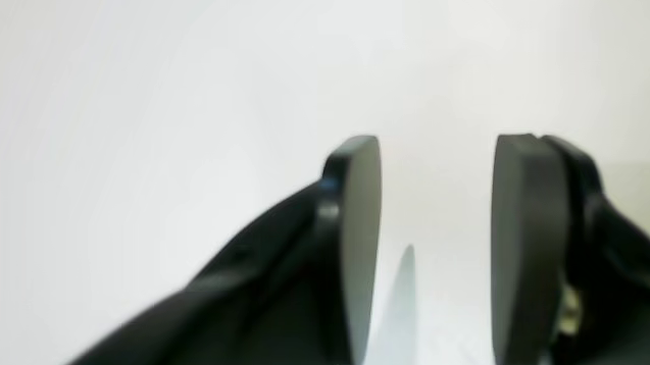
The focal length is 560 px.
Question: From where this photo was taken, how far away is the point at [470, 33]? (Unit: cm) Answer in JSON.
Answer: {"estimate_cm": 16.8}

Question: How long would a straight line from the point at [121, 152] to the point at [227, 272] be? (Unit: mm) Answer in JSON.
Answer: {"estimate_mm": 126}

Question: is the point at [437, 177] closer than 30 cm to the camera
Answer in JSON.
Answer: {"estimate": true}

